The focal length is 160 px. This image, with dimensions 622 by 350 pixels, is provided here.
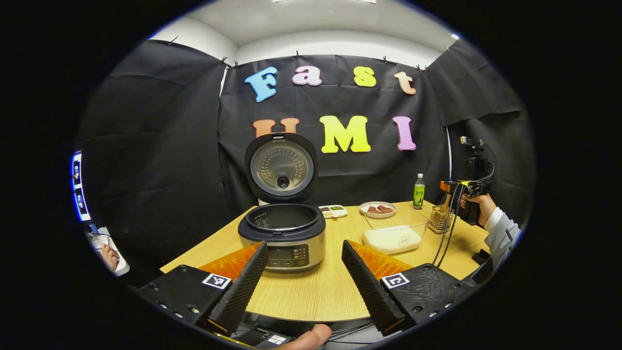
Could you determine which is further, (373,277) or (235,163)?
(235,163)

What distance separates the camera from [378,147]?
101.2 centimetres

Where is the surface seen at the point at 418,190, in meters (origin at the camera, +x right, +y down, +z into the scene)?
(0.579, 0.087, 0.690)

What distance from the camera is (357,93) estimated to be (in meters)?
0.970

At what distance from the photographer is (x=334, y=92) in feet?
3.214

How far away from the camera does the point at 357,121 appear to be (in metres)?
1.012

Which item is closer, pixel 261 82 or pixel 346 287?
pixel 346 287

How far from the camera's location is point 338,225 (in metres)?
0.644

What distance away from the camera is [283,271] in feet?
1.045

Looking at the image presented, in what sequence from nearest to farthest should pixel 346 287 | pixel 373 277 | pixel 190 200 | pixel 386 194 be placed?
pixel 373 277, pixel 346 287, pixel 190 200, pixel 386 194

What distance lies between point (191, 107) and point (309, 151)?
908mm

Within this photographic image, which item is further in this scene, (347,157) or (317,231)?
(347,157)

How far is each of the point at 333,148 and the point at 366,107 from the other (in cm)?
44.9

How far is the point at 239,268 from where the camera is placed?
86 mm

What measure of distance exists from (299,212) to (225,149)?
0.823 m

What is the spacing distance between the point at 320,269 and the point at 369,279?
0.341 m

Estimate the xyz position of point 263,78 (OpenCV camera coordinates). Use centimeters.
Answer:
(-37.3, -87.8, 95.0)

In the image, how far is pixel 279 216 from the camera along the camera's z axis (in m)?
0.485

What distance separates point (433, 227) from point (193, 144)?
4.396ft

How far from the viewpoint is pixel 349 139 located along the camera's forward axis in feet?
3.378

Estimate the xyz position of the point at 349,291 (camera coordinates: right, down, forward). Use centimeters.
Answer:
(8.5, 28.9, 24.5)

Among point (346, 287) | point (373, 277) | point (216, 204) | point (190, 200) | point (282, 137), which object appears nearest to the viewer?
point (373, 277)

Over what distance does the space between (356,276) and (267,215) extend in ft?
1.356
